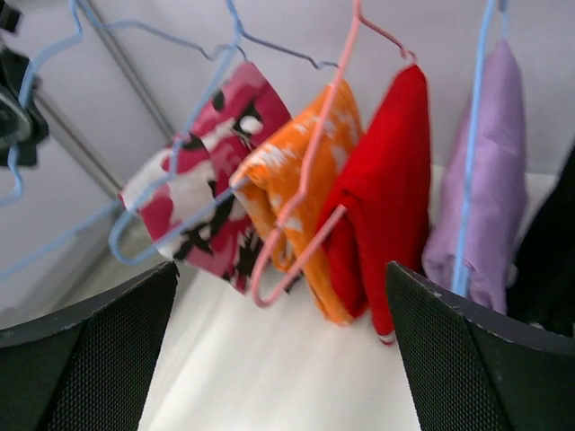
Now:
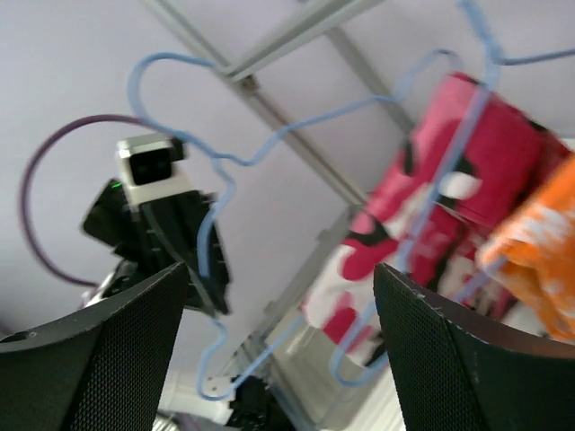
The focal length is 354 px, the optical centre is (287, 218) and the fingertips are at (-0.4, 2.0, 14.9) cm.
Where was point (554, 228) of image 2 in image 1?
[276, 157]
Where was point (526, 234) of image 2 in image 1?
[260, 159]
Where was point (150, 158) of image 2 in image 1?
out of view
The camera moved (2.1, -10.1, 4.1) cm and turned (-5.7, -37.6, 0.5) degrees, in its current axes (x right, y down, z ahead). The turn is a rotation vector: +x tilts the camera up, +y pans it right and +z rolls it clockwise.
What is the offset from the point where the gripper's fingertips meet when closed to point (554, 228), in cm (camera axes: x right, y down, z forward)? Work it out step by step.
Same point in image 1: (276, 157)
Lens distortion: small
Without the rotation = (276, 157) rotated by (5.7, 37.6, -0.5) degrees = (545, 98)
Shift in y = 98 - 228 = -130 px
Pixels from centre = 98 - 218 = -120 px
Depth = (focal length * move down - pixels from centre * move ahead) / shift = (354 * (-10.1) - (-120) * 4.1) / (-130) = (-3575.4 - (-492)) / (-130) = -3083.4 / (-130) = 23.7 cm
Right of the camera: about 18.2 cm
Down from the camera: about 0.7 cm
From the fingertips = (right, down, depth) - fingertips = (18.2, 0.7, 23.7) - (-0.4, 2.0, 14.9) = (18.6, -1.3, 8.8) cm
If I closed now, would that point be between the fingertips? no
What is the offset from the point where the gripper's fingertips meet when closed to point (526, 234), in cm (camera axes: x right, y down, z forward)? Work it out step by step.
Same point in image 1: (260, 159)
Lens distortion: small
Without the rotation = (260, 159) rotated by (5.7, 37.6, -0.5) degrees = (521, 104)
Shift in y = 104 - 234 = -130 px
Pixels from centre = 104 - 218 = -114 px
Depth = (focal length * move down - pixels from centre * move ahead) / shift = (354 * (-10.1) - (-114) * 4.1) / (-130) = (-3575.4 - (-467.4)) / (-130) = -3108 / (-130) = 23.9 cm
Right of the camera: about 16.4 cm
Down from the camera: about 1.1 cm
From the fingertips = (right, down, depth) - fingertips = (16.4, 1.1, 23.9) - (-0.4, 2.0, 14.9) = (16.8, -0.9, 9.0) cm
If I closed now, would that point be between the fingertips? no
